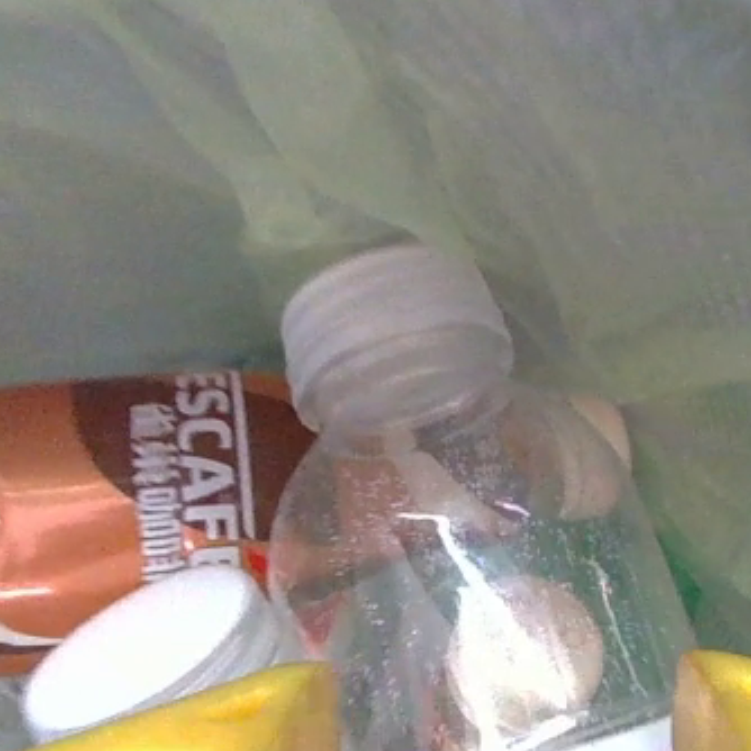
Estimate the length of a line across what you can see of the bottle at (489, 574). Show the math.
Actual size ≈ 6.3 cm
Edges: (270, 576), (668, 573)
Size in pixels = √((668 − 270)² + (576 − 573)²) = 398 px
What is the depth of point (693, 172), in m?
0.084
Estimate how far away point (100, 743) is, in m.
0.072
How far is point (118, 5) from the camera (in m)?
0.080
